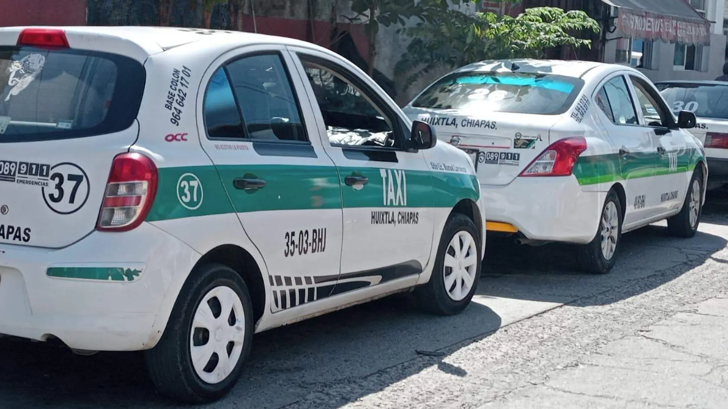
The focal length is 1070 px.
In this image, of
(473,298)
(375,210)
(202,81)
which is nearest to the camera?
(202,81)

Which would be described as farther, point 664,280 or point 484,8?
point 484,8

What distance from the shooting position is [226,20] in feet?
35.6

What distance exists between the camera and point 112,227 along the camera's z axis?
450 centimetres

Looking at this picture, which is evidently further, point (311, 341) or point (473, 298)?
point (473, 298)

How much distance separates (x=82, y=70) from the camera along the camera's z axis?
4821mm

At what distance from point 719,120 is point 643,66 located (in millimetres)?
11546

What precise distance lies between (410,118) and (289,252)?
11.2 ft

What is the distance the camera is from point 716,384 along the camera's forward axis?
569 cm

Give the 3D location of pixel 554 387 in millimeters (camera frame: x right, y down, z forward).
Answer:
(982, 943, 5512)

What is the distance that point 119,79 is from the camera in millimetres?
4779

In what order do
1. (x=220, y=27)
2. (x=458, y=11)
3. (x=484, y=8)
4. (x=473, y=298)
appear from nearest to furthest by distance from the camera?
1. (x=473, y=298)
2. (x=220, y=27)
3. (x=458, y=11)
4. (x=484, y=8)

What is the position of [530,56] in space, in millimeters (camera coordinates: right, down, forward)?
(2174, -1923, 13928)

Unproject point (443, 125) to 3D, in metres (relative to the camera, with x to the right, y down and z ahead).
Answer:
(0.61, -0.61, 8.23)

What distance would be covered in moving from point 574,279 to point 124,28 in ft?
15.2

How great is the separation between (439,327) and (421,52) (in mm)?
8025

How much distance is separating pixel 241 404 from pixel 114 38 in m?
1.81

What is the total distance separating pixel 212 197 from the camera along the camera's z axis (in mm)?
4827

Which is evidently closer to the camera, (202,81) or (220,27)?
(202,81)

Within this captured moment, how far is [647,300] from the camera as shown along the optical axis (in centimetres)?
785

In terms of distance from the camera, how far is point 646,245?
10590 millimetres

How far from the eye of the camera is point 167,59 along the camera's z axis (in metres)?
4.88

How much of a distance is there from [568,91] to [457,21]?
420 cm
